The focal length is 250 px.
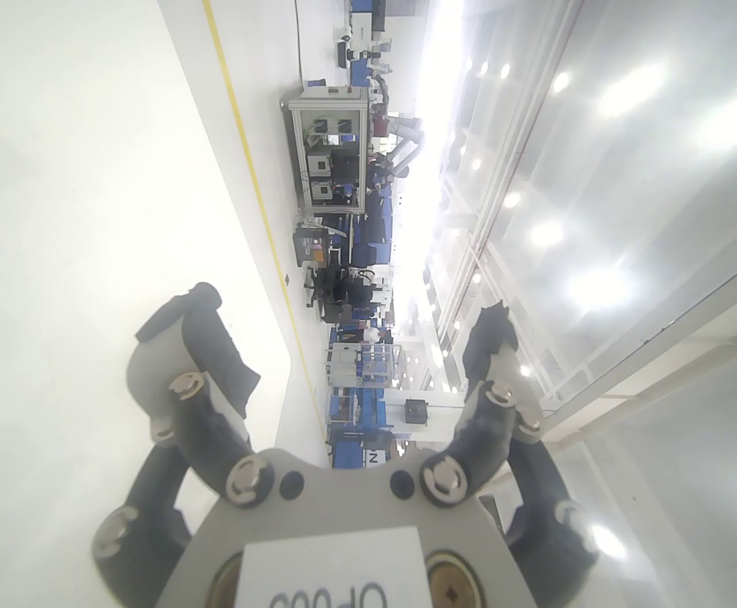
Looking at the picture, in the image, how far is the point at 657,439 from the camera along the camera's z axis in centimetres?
337.3

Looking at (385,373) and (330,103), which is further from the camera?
(385,373)

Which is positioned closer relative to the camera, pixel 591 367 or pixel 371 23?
pixel 371 23

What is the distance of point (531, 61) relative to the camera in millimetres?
3970

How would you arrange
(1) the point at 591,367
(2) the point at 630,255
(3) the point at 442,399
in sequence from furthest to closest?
(3) the point at 442,399 > (1) the point at 591,367 > (2) the point at 630,255

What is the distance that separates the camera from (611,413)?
3.89 meters

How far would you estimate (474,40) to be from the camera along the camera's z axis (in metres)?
4.72

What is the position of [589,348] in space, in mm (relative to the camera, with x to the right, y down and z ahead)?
(3408, 666, 3728)

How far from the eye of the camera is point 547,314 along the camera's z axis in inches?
170.78

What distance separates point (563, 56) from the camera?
3662 millimetres

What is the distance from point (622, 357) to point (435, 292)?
3852 millimetres

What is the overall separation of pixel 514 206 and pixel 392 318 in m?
3.41

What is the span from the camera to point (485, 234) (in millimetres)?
5402

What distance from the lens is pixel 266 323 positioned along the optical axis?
715 mm

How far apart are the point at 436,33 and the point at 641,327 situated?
5.78m

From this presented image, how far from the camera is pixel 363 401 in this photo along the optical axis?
6.37 meters

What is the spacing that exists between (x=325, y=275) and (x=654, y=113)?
423.4 cm

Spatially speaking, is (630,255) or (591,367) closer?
(630,255)

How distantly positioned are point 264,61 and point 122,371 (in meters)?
2.93

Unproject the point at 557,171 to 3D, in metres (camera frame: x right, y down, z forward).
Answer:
(3.069, -1.981, 3.891)

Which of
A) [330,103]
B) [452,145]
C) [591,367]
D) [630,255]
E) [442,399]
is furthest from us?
[442,399]

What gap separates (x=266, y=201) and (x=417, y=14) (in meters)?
4.62

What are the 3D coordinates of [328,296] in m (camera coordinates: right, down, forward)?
(-0.427, -0.097, 4.209)
